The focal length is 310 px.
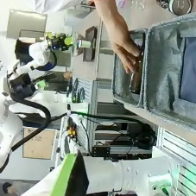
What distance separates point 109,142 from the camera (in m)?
2.629

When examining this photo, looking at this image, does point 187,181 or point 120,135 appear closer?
point 187,181

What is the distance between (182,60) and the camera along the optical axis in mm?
757

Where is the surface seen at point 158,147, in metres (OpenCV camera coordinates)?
(0.235, 0.200, 1.212)

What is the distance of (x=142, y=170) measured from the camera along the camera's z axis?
107.0 centimetres

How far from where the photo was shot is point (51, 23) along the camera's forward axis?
5674 millimetres

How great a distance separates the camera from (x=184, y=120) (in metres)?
0.655

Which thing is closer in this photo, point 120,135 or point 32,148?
point 120,135

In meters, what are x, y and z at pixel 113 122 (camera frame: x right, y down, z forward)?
(0.130, 0.215, 2.676)

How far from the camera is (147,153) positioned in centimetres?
263.3

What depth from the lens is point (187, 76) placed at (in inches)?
28.99

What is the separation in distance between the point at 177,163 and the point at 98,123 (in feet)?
5.258

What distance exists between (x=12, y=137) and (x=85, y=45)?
1.587m

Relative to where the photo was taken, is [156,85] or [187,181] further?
[187,181]

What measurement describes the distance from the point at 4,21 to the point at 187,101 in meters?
5.593

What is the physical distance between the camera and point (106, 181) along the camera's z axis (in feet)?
3.445

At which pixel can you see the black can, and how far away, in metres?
[175, 3], 0.738 metres

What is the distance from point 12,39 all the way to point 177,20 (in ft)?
18.107
